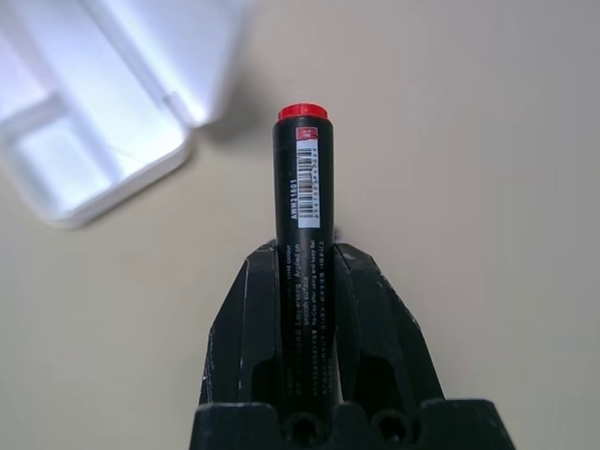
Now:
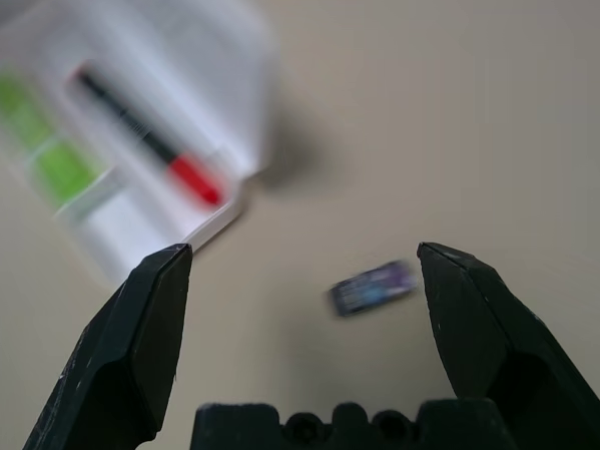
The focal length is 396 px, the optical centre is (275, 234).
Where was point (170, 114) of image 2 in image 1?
[122, 49]
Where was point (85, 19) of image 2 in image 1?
out of view
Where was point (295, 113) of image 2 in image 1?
[248, 74]
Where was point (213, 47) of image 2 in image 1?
out of view
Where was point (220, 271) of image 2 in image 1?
[159, 214]
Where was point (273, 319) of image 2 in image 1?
[207, 264]
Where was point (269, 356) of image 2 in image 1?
[200, 298]
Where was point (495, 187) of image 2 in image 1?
[413, 172]
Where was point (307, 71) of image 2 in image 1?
[263, 35]
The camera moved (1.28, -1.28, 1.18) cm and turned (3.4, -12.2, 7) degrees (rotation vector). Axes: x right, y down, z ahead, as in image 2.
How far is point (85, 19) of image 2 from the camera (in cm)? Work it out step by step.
In image 1: out of view, so can't triangulate
Depth ≈ 26.4 cm
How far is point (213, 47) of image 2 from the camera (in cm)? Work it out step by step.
In image 1: out of view, so can't triangulate
Depth ≈ 16.0 cm
